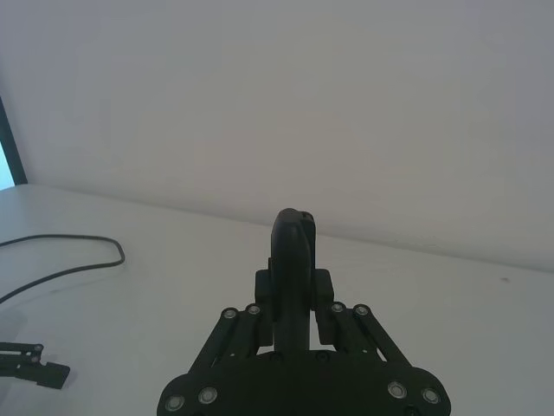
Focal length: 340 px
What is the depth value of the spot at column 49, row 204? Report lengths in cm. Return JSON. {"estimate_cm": 59}
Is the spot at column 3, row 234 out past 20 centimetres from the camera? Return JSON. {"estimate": true}
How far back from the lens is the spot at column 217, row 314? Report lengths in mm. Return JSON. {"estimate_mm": 335}
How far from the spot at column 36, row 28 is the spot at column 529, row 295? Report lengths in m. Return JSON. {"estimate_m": 0.80}
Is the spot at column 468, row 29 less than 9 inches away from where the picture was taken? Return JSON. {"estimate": false}
